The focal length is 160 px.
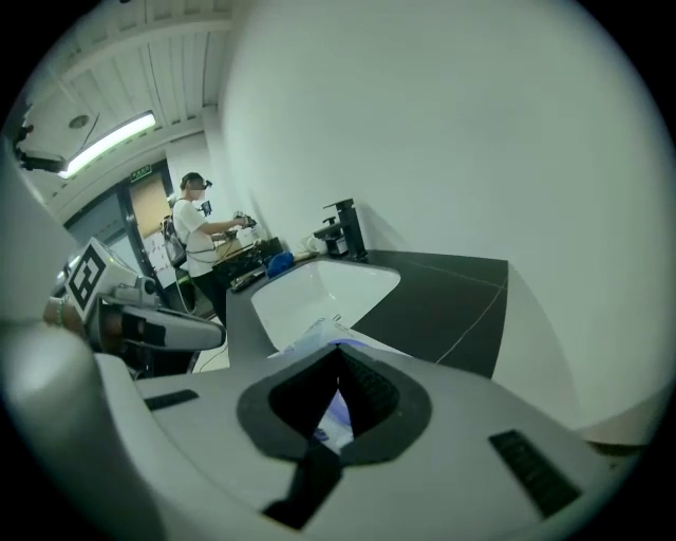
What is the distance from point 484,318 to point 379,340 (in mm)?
148

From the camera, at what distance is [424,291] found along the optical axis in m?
0.265

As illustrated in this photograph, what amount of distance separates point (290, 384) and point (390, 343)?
0.163m

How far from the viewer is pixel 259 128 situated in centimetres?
72.5

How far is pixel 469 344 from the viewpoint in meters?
0.145

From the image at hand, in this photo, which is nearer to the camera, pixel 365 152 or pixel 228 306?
pixel 365 152

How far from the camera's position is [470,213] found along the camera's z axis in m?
0.274

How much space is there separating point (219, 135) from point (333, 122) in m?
2.221

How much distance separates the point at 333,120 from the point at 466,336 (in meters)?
0.620

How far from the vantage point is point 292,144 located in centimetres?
59.1

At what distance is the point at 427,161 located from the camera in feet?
0.949

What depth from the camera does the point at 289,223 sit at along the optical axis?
90.8cm

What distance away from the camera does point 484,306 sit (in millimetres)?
181

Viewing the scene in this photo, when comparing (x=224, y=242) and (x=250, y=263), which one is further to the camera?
(x=224, y=242)

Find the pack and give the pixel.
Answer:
(316, 341)

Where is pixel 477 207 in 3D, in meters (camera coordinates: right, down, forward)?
(0.287, -0.120, 0.256)

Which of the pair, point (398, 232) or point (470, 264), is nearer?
point (470, 264)

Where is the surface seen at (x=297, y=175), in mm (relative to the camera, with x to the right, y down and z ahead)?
(-190, -413, 664)
